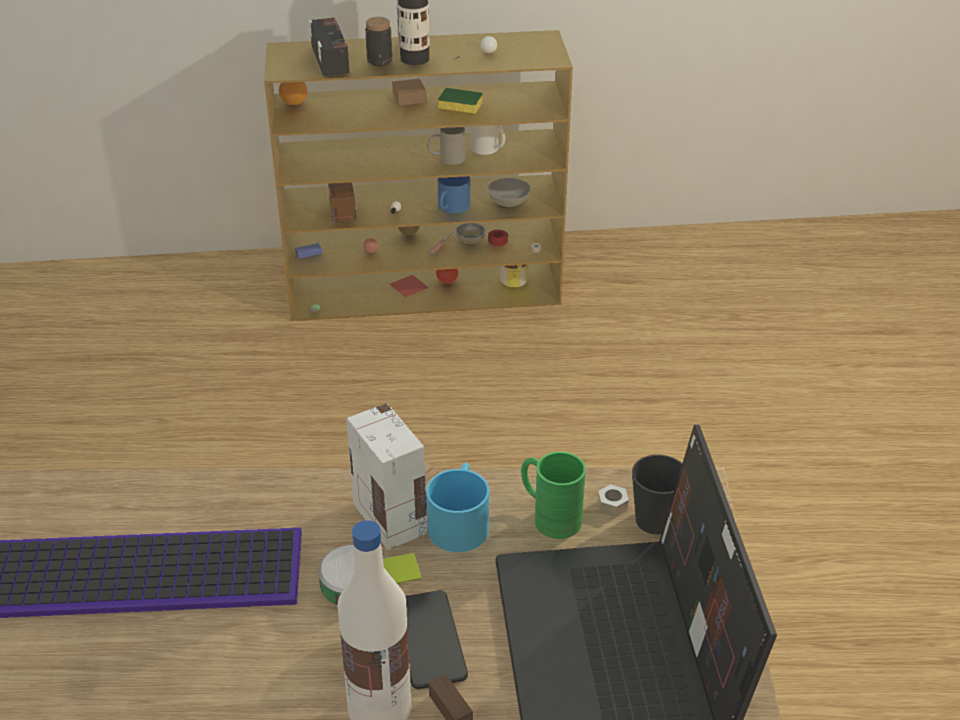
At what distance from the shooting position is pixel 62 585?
1.684 metres

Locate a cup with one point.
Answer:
(650, 481)

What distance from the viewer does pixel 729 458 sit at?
3.247 metres

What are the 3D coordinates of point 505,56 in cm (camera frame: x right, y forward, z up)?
(6.6, 335.8, 78.8)

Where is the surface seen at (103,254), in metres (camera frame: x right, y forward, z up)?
(-1.153, 3.959, 0.323)

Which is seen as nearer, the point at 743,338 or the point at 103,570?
the point at 103,570

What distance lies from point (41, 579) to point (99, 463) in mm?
1586

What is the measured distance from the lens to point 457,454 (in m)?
3.259

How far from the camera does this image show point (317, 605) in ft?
5.511

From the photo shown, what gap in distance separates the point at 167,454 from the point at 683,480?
6.276 feet

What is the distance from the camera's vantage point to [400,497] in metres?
1.711

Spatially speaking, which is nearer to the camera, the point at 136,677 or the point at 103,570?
the point at 136,677

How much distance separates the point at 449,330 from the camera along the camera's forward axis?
367.0 cm

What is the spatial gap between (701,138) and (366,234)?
3.480ft

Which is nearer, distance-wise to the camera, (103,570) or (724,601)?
(724,601)

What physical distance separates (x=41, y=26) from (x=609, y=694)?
2701mm

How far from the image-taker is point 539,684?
5.137 feet

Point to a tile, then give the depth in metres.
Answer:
(402,568), 1.726 metres

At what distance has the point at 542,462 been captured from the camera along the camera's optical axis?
1754 mm
